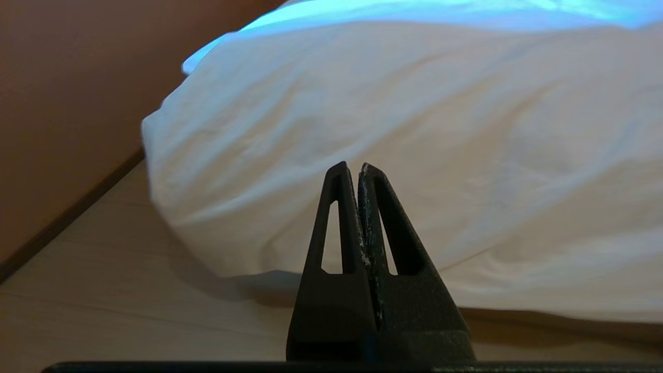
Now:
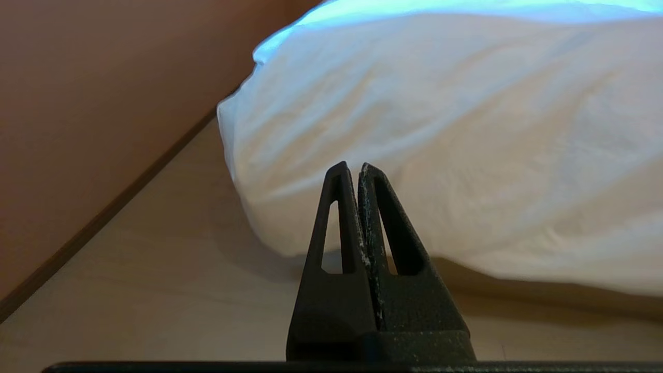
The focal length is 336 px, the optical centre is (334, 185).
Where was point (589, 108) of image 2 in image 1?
[523, 126]
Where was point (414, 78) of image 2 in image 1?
[341, 92]
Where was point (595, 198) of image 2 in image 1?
[531, 223]
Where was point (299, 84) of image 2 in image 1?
[222, 97]
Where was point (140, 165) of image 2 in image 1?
[94, 174]
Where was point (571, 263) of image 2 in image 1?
[509, 292]
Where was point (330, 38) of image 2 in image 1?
[258, 47]
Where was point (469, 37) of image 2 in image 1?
[404, 46]
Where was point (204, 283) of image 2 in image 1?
[150, 302]
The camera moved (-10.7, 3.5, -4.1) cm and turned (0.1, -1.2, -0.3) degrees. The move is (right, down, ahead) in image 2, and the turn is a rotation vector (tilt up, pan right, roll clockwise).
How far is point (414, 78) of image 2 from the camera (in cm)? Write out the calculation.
In image 1: (341, 92)
Lens distortion: small
Without the rotation = (341, 92) rotated by (-0.1, 1.2, 0.3) degrees = (349, 93)
Shift in x = 349 - 414 = -65 px
Pixels from centre = 349 - 334 = 15 px
Depth = (focal length * move right - pixels from centre * move ahead) / shift = (336 * (-10.7) - 15 * (-4.1)) / (-65) = (-3595.2 - (-61.5)) / (-65) = -3533.7 / (-65) = 54.4 cm
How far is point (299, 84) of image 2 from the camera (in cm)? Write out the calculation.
In image 1: (222, 97)
Lens distortion: small
Without the rotation = (222, 97) rotated by (-0.1, 1.2, 0.3) degrees = (230, 98)
Shift in x = 230 - 299 = -69 px
Pixels from centre = 230 - 334 = -104 px
Depth = (focal length * move right - pixels from centre * move ahead) / shift = (336 * (-10.7) - (-104) * (-4.1)) / (-69) = (-3595.2 - 426.4) / (-69) = -4021.6 / (-69) = 58.3 cm
